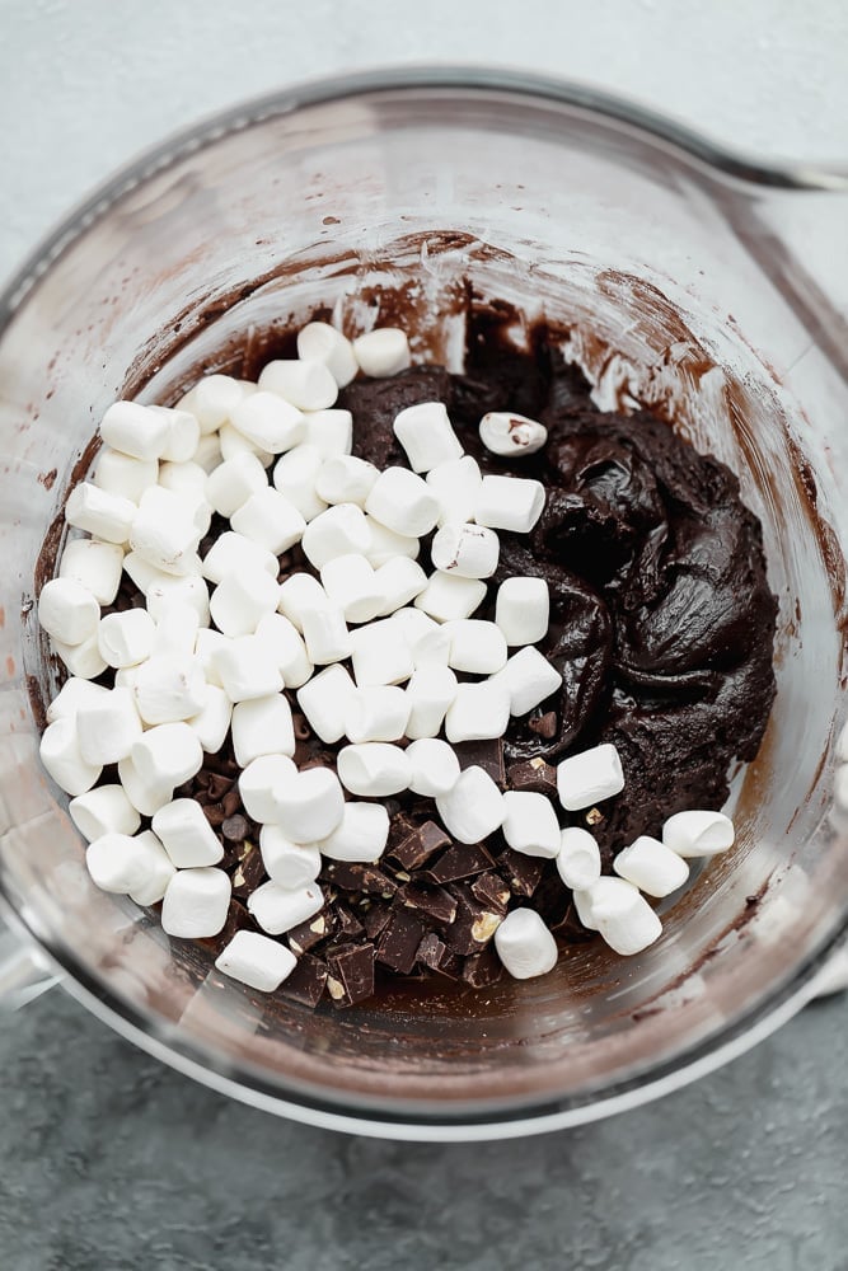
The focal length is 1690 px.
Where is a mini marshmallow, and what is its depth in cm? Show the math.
Pixel: (122, 862)
Endpoints: (85, 863), (159, 859)
Span in the image = √((159 - 85)² + (863 - 859)²) = 74 px
True span ≈ 1.4 cm
Depth = focal length · true span / span in the image = 1690 · 1.4 / 74 = 32.0 cm
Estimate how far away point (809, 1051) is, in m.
0.37
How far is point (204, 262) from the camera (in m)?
0.33
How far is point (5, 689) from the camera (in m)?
0.32
